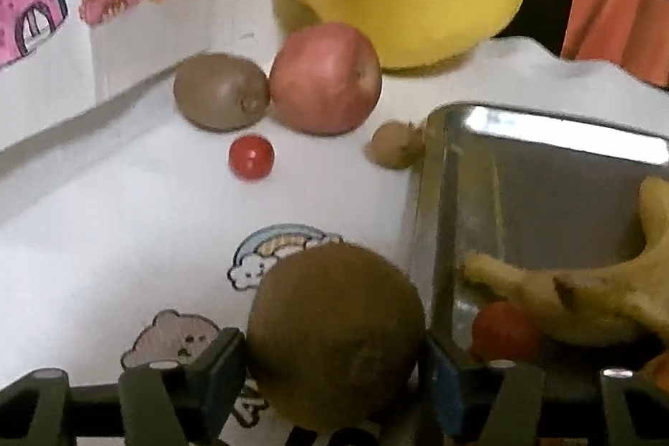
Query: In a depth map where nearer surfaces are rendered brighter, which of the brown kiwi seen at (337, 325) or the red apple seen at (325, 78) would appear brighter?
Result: the brown kiwi
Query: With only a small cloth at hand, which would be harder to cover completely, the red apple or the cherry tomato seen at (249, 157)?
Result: the red apple
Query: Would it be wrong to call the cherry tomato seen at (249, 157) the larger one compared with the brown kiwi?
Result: yes
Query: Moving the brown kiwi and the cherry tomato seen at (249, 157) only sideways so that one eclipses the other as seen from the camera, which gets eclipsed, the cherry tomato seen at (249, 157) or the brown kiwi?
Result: the cherry tomato
